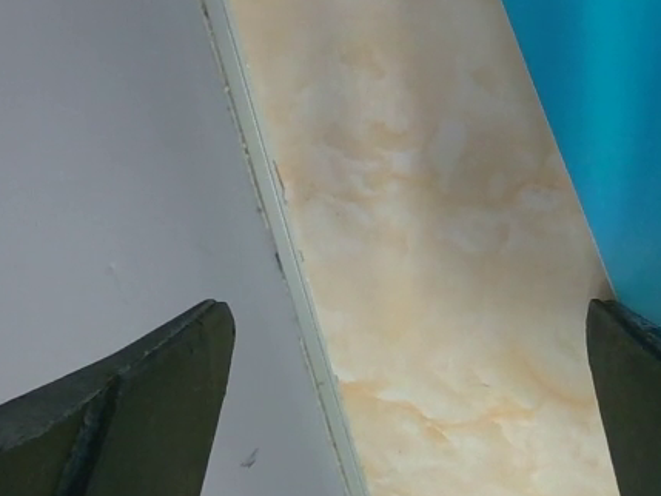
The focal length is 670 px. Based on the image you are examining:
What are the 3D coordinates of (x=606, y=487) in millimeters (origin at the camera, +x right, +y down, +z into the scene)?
(71, 62, 166)

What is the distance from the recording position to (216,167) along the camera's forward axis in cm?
24.9

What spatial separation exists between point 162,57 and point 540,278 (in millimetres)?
140

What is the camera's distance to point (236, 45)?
0.570ft

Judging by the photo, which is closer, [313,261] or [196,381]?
[196,381]

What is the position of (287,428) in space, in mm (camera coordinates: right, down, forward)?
(-18, 78, 292)

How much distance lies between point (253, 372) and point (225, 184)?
0.253 feet

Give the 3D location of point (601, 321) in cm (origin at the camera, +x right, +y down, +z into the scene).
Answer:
(5.6, 1.5, 13.4)

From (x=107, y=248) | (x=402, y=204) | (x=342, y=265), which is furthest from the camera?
(x=107, y=248)

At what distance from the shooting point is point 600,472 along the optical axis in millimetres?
165

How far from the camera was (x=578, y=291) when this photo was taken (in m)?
0.145

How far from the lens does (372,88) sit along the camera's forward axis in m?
0.154

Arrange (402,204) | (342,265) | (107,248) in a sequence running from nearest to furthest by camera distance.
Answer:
(402,204) < (342,265) < (107,248)

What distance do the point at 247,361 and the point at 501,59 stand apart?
17.6cm

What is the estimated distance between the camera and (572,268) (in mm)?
143

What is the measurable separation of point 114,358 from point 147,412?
0.45 inches

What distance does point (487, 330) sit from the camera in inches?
6.55

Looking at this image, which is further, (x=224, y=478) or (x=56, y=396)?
(x=224, y=478)

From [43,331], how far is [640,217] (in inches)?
6.61

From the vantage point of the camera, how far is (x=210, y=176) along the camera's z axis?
247mm

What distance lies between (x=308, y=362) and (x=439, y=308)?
0.416ft

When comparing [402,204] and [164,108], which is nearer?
[402,204]

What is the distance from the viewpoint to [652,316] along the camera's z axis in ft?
0.442
